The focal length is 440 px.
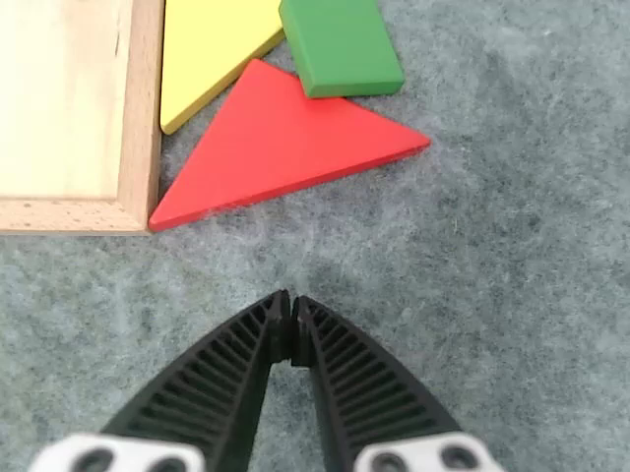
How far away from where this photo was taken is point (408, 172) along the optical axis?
0.153 m

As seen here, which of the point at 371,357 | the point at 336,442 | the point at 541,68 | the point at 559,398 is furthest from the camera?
the point at 541,68

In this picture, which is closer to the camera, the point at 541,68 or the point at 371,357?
the point at 371,357

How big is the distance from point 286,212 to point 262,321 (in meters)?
0.043

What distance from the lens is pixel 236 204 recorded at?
5.78 inches

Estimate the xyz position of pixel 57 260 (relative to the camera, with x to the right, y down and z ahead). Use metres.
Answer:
(-0.086, 0.008, 0.144)

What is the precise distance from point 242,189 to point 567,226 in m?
0.110

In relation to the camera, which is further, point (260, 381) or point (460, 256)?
point (460, 256)

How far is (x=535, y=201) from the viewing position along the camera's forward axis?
0.501 feet

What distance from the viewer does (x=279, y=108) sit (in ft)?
0.501

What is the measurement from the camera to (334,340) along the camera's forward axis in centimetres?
11.3

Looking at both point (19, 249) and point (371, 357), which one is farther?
point (19, 249)

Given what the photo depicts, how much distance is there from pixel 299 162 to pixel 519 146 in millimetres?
77

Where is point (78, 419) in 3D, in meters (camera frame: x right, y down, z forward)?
(-0.075, 0.056, 0.135)

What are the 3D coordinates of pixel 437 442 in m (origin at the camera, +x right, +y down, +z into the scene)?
(0.019, 0.035, 0.075)

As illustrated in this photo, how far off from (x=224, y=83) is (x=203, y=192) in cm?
4.4

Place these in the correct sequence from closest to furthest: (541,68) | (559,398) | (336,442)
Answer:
(336,442)
(559,398)
(541,68)

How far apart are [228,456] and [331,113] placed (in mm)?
111

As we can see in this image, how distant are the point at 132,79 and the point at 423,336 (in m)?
0.130

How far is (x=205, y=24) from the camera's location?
0.529 feet

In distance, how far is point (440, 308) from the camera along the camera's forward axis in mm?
145

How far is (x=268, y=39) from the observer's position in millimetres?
160

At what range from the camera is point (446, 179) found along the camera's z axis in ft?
0.502
